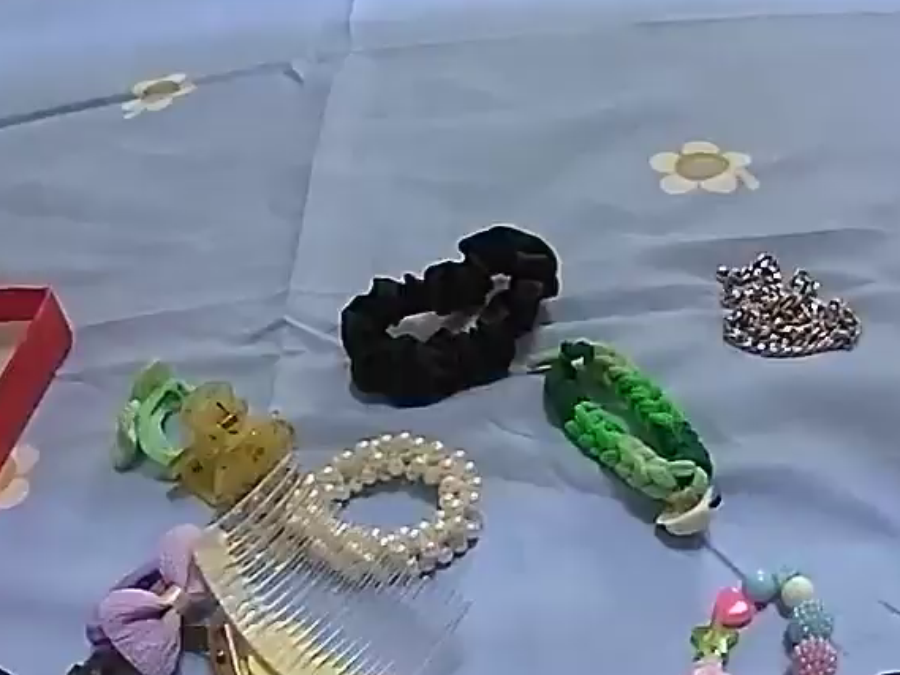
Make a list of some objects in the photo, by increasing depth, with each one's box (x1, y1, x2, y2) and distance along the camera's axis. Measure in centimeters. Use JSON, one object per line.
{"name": "pearl bracelet", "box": [291, 433, 481, 579], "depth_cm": 29.7}
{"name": "green braided bracelet", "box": [531, 340, 718, 536], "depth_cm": 33.0}
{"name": "silver bead chain", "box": [717, 253, 860, 357], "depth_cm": 36.2}
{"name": "black scrunchie", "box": [340, 226, 558, 406], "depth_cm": 38.2}

